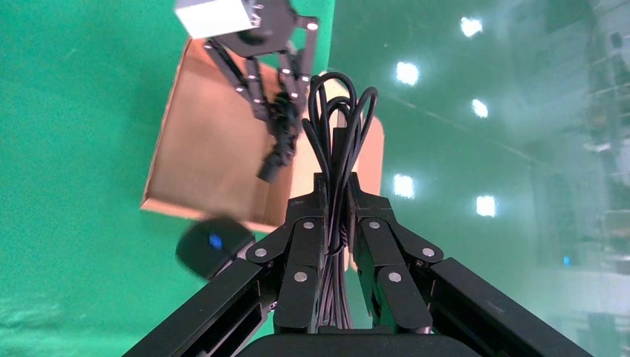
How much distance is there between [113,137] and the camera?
1.314 feet

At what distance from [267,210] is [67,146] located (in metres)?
0.258

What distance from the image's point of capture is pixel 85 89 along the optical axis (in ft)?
1.289

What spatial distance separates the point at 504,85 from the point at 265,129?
869 mm

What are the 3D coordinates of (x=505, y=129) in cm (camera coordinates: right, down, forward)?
(56.3, -15.6, 96.2)

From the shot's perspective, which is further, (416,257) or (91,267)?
(91,267)

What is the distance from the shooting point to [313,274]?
8.8 cm

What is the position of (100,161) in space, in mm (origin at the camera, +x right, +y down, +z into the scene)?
(-261, -25, 388)

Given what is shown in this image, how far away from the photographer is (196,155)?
1.475 feet

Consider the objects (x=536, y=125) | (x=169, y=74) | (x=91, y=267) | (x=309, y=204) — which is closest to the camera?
(x=309, y=204)

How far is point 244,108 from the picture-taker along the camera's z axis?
501 millimetres

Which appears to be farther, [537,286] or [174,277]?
[537,286]

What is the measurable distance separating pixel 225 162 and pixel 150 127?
10.7cm

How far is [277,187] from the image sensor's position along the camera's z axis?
1.599 feet

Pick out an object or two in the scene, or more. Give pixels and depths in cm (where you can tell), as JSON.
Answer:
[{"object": "box", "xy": [200, 163], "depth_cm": 45.1}, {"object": "mouse", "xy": [214, 246]}]

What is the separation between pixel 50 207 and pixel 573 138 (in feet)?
5.168

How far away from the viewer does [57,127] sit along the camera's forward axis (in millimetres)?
371

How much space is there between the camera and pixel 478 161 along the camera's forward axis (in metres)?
0.846
